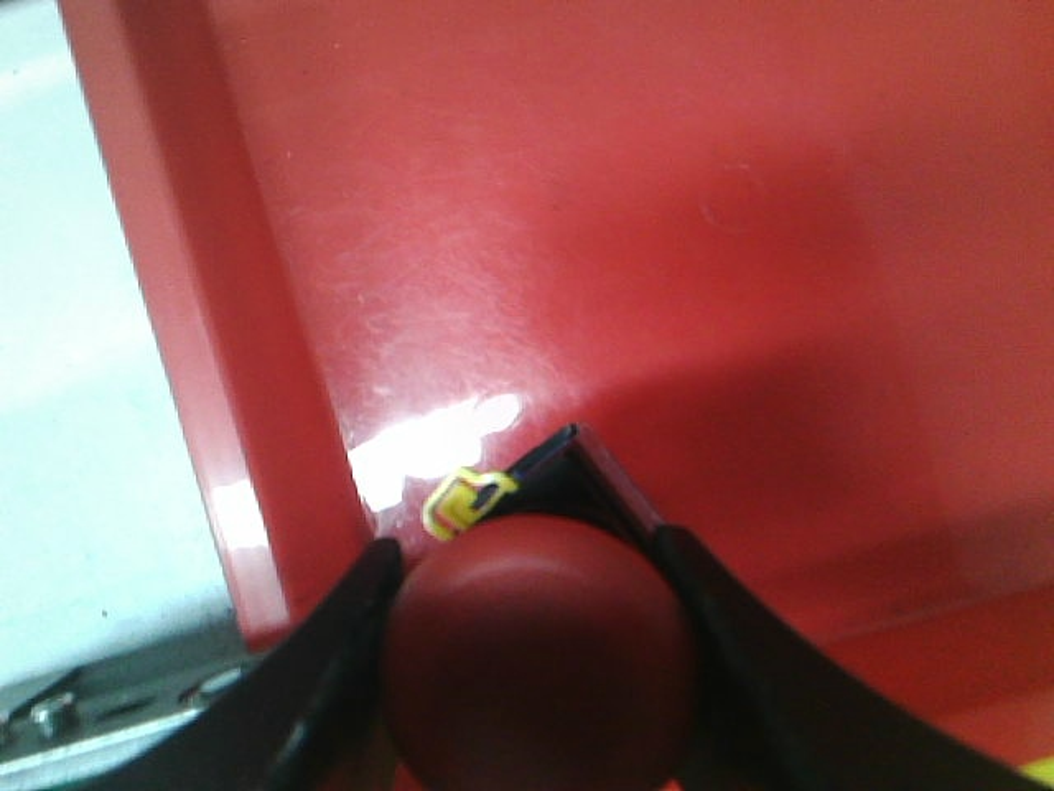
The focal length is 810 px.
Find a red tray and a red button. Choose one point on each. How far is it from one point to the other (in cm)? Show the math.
Red tray: pixel (659, 248), depth ≈ 20.2 cm
Red button: pixel (536, 651), depth ≈ 8.6 cm
Difference in the image plane ≈ 6.9 cm
Depth difference = 20.2 - 8.6 = 11.6 cm
Distance = √(difference in the image plane² + depth difference²) = √(6.9² + 11.6²) = 13.5 cm
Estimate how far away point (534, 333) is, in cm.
20.4
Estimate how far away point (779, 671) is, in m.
0.077
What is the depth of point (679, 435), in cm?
20.1
